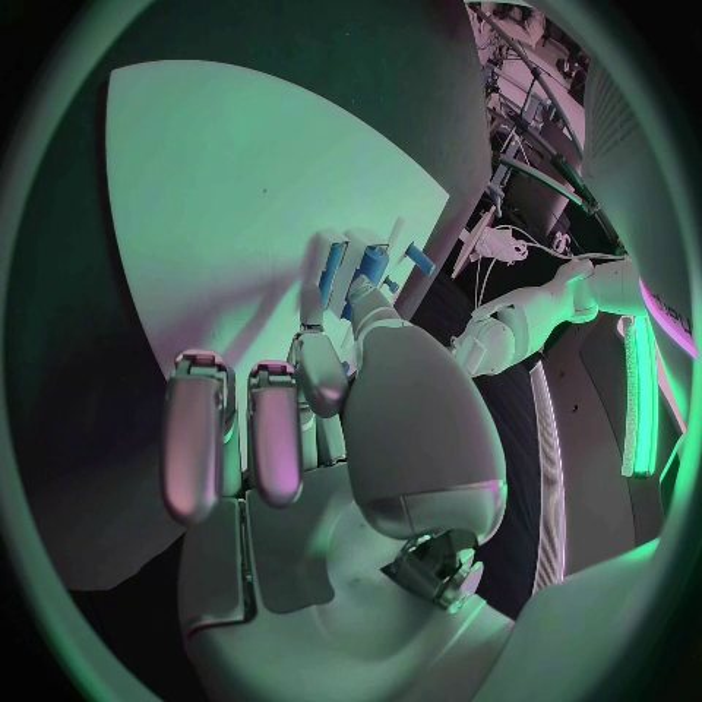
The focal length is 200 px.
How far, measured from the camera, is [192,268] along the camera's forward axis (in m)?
0.071

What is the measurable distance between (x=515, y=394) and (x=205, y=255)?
250.4 cm

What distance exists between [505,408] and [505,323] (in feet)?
5.462

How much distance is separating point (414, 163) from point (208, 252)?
0.607 ft

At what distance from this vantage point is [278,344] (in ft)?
0.546

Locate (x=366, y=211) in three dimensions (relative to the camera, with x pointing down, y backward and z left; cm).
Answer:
(-9.1, -14.5, -1.7)

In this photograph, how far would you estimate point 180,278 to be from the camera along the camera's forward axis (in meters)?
0.069

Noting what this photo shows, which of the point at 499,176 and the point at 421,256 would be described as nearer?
the point at 421,256

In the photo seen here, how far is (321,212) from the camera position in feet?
0.372

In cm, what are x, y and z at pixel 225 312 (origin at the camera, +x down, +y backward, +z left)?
(-1.8, -10.2, 7.0)

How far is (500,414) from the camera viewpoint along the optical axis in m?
1.340

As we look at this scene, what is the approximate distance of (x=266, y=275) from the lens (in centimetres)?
11.1

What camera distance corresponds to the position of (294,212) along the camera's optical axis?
3.89 inches

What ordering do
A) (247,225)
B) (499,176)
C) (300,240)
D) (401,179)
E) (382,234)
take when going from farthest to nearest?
(499,176)
(382,234)
(401,179)
(300,240)
(247,225)

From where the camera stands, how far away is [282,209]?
0.303 ft

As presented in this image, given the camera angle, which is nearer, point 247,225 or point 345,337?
point 247,225

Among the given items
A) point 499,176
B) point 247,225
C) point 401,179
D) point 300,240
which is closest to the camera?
point 247,225

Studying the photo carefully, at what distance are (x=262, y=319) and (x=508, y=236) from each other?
6.150 feet

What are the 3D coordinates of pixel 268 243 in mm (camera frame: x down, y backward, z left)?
(-48, -99, 43)

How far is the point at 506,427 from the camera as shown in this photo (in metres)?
1.295

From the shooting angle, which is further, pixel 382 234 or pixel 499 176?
pixel 499 176

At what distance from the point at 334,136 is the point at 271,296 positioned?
0.089 metres
